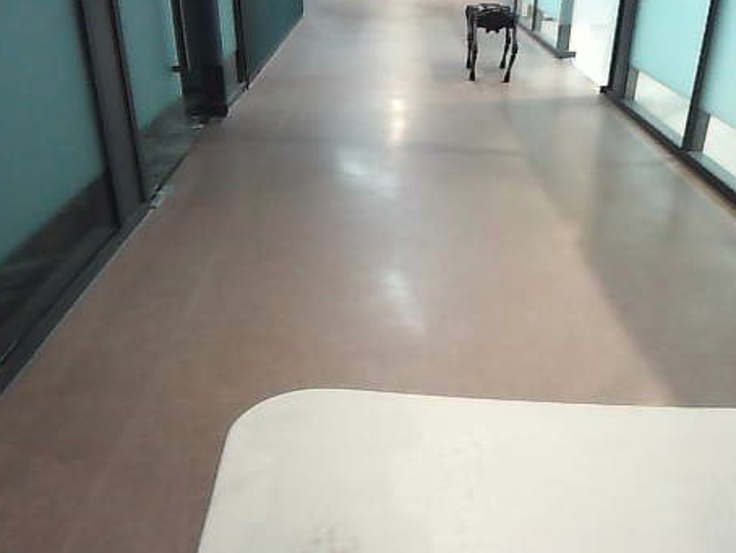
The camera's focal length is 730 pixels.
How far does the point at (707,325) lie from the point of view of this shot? The camera is 177.9 centimetres from the point at (707,325).
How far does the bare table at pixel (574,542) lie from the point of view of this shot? The camera is 32.6 centimetres from the bare table at pixel (574,542).
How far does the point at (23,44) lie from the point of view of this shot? The camera is 177.2 centimetres from the point at (23,44).
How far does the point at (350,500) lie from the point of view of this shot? The camera is 35.1 centimetres from the point at (350,500).
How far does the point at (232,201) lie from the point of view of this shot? The camera is 247.9 centimetres from the point at (232,201).
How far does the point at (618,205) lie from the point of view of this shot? The camera is 246.2 centimetres from the point at (618,205).
